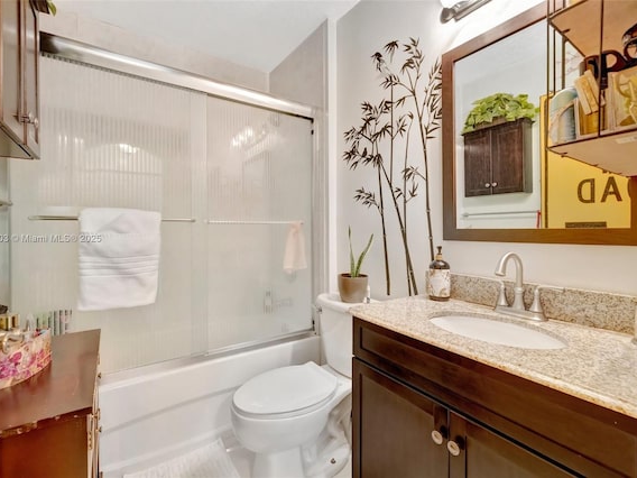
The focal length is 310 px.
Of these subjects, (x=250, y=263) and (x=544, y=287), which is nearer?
(x=544, y=287)

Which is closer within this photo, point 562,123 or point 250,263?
point 562,123

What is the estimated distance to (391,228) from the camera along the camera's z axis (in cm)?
162

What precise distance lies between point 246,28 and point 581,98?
2074 millimetres

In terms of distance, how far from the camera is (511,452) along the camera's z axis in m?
0.67

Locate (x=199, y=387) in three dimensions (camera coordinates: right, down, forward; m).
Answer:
(-0.63, 0.78, 1.63)

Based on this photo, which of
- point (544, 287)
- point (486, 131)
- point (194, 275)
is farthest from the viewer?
point (194, 275)

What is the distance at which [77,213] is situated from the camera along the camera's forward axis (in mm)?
1434

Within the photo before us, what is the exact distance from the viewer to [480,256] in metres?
1.24

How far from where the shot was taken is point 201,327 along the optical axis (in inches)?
68.8

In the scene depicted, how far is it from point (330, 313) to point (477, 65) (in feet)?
4.20

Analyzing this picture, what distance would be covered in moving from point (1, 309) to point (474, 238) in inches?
66.3

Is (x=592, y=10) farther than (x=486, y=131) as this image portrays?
No

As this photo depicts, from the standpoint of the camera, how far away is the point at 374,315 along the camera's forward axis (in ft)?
3.37

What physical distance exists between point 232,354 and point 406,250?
44.7 inches

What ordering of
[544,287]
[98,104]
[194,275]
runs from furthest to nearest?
[194,275], [98,104], [544,287]

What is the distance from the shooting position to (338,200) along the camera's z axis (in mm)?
2000

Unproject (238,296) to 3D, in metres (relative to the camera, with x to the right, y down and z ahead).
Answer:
(-0.50, 0.36, 1.94)

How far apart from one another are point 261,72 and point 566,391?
2.87 m

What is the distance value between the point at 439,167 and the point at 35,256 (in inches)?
73.2

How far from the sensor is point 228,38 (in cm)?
220

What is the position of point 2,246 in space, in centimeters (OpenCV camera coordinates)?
(-133, 3, 130)

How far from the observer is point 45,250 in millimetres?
1403
